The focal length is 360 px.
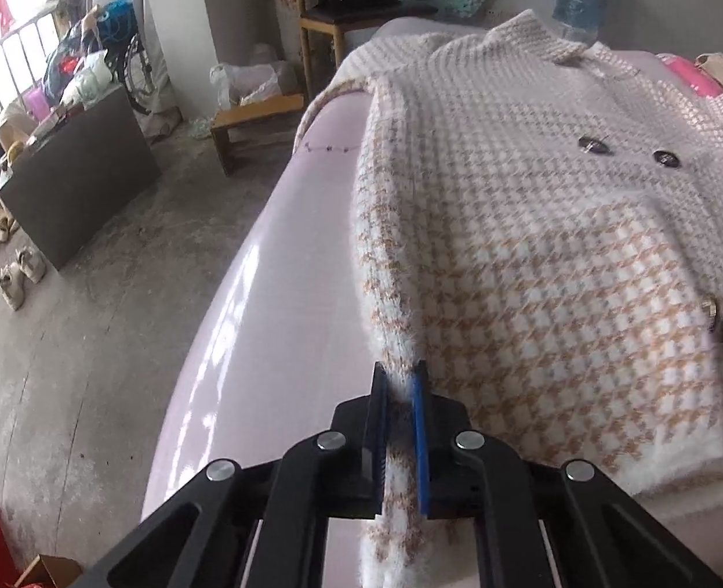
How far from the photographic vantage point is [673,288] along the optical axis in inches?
4.88

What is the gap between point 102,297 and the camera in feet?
2.782

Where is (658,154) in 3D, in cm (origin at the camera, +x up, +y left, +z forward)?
(11.9, -24.7, 20.4)

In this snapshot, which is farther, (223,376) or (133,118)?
(133,118)

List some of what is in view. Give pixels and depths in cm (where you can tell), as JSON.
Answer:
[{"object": "low stool", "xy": [253, 123], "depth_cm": 96.3}, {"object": "dark cabinet", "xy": [80, 176]}, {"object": "fluffy white-and-tan houndstooth cardigan", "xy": [562, 242], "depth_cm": 16.2}, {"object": "wooden chair", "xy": [341, 19], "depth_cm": 91.3}]

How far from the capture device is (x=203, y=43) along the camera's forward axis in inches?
42.76

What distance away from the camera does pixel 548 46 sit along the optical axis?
1.125 ft

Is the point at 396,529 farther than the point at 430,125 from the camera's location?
No

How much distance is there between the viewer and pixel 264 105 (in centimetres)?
99.5

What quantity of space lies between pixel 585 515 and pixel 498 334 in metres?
0.100

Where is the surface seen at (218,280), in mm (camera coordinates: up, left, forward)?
(32, 350, 821)

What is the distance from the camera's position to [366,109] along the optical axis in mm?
288

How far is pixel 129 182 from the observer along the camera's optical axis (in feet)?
3.392

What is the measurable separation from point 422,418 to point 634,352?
0.113 metres

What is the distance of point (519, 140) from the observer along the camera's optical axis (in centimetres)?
22.2

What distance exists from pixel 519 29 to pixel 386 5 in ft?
3.103

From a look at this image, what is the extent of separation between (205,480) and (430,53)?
1.419 ft

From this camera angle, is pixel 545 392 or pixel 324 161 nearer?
pixel 545 392
